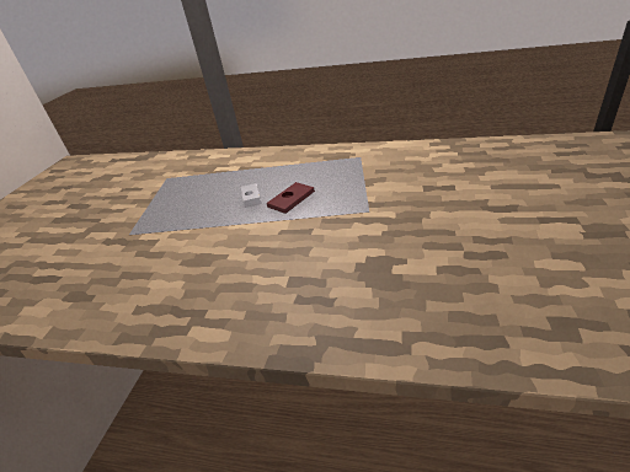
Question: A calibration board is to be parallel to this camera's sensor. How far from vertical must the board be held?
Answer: approximately 37 deg

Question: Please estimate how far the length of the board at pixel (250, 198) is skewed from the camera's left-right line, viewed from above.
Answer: approximately 77 deg

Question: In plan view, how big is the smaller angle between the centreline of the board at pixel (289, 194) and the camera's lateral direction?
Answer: approximately 52 deg

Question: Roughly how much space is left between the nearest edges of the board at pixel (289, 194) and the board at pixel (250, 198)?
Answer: approximately 0.02 metres

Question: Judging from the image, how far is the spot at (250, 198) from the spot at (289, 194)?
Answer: approximately 0.08 metres

